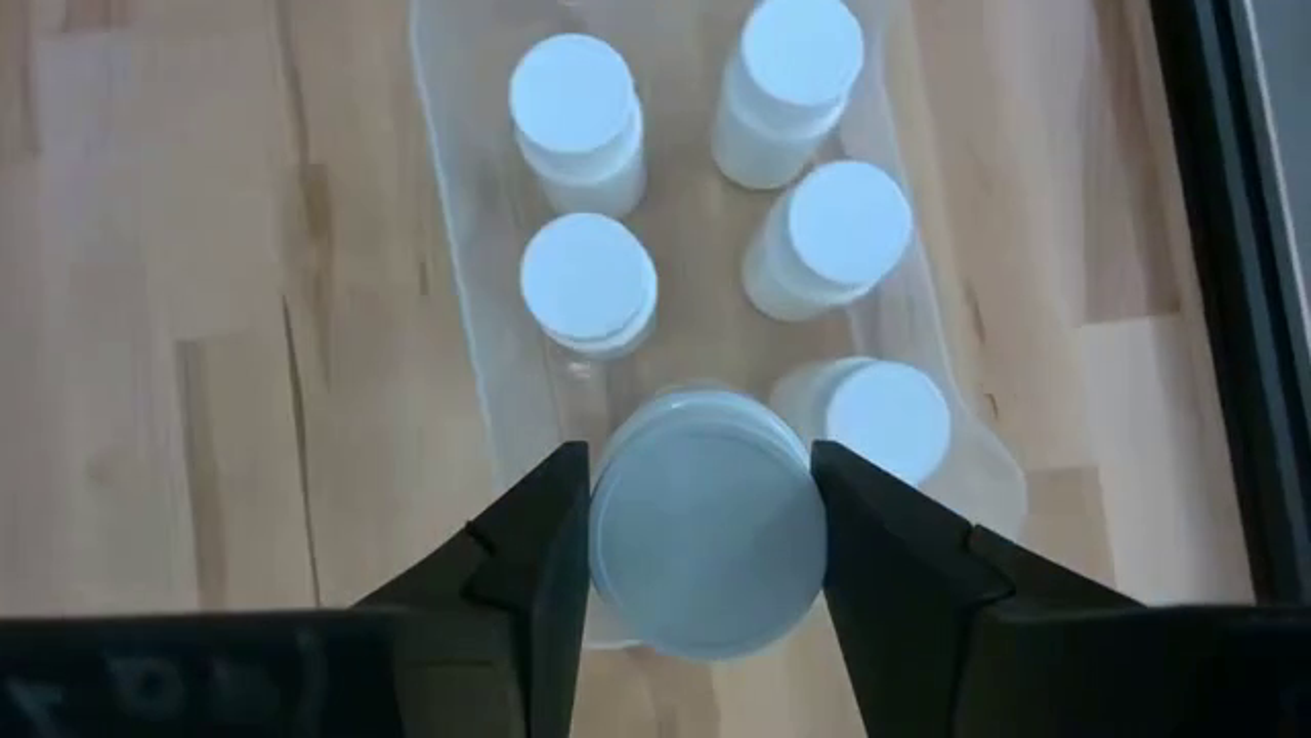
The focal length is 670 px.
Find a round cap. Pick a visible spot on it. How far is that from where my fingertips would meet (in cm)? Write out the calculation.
Where the fingertips would meet: at (717, 480), depth ≈ 10.9 cm
Round cap: at (570, 80), depth ≈ 19.1 cm
Ahead = object depth - fingertip depth = 19.1 - 10.9 = 8.2 cm
Right of the fingertips ≈ -3.4 cm
Down from the fingertips ≈ -10.0 cm
Straight-line distance = √(ahead² + right² + down²) = √(8.2² + (-3.4)² + (-10.0)²) = 13.4 cm
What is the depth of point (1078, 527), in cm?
25.5
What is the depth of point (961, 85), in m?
0.268
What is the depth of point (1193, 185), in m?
0.259
